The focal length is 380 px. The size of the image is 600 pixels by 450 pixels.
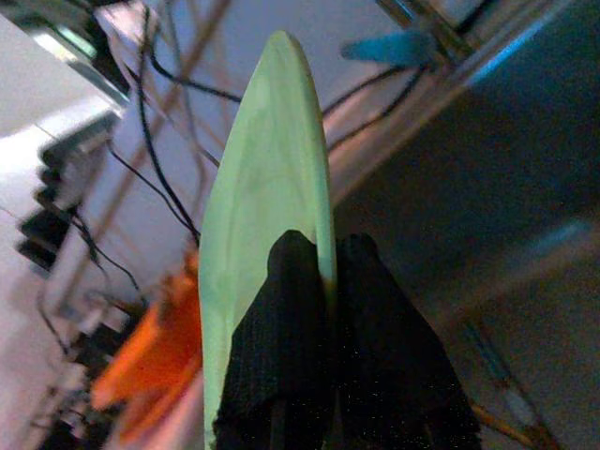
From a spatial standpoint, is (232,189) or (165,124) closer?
(232,189)

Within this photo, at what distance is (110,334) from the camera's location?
668 mm

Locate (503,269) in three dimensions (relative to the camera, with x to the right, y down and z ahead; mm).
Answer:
(191, 44, 350)

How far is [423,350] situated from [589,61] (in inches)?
11.16

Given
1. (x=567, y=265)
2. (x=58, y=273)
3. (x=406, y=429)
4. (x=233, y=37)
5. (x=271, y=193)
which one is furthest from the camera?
(x=58, y=273)

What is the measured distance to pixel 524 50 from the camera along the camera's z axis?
25.6cm

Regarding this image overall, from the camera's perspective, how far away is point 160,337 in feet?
1.115

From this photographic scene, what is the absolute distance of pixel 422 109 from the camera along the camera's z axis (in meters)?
0.314

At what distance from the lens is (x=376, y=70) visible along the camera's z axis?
375 millimetres

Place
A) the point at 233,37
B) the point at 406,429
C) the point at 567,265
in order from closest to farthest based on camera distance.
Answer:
the point at 406,429
the point at 567,265
the point at 233,37

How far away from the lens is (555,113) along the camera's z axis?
27.2cm

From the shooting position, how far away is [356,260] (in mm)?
77

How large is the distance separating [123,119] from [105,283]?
15.21 inches

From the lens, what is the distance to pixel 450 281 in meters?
0.371

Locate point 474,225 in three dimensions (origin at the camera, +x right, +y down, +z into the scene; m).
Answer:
(0.161, 0.003, 0.344)

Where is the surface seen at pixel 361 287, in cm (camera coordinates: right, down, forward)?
(1.2, 1.2, 7.1)

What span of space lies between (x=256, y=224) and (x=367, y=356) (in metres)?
0.135

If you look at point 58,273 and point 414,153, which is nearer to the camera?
point 414,153

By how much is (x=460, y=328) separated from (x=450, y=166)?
0.527 feet

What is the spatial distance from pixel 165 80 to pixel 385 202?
0.273m

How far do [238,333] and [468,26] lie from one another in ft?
1.155

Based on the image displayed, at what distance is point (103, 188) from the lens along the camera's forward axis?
1.739 feet

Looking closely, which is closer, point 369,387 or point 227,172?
point 369,387
